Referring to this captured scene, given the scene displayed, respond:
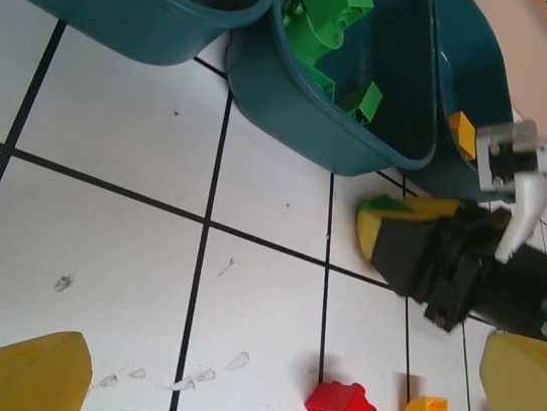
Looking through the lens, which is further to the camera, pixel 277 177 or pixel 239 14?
pixel 277 177

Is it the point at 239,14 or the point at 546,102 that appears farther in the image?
the point at 546,102

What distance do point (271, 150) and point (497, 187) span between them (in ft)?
0.462

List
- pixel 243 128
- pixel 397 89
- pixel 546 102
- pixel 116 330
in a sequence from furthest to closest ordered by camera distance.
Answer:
pixel 546 102
pixel 397 89
pixel 243 128
pixel 116 330

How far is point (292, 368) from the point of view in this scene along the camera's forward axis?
9.43 inches

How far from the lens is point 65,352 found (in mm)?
85

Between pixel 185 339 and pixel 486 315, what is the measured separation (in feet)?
0.610

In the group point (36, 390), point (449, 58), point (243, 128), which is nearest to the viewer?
point (36, 390)

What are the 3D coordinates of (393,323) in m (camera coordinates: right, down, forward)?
(0.096, 0.094, 0.316)

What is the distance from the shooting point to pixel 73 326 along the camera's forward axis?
0.170 metres

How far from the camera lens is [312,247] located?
10.86 inches

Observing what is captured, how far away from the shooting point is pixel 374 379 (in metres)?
0.285

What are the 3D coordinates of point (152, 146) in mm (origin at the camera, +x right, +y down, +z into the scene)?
(-64, -31, 215)

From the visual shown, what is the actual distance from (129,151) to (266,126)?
0.091 m

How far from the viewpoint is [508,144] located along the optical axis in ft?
0.724

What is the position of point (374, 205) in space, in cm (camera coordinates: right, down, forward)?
(8.0, 0.0, 31.5)

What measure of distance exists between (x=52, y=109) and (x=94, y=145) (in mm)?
24

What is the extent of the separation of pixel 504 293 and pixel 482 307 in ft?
0.060

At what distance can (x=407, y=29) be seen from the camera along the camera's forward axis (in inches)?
14.25

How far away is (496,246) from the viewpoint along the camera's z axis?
0.241 m

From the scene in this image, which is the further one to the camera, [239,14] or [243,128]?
[243,128]

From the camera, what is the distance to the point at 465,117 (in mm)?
431

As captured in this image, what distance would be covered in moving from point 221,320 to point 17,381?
0.494ft
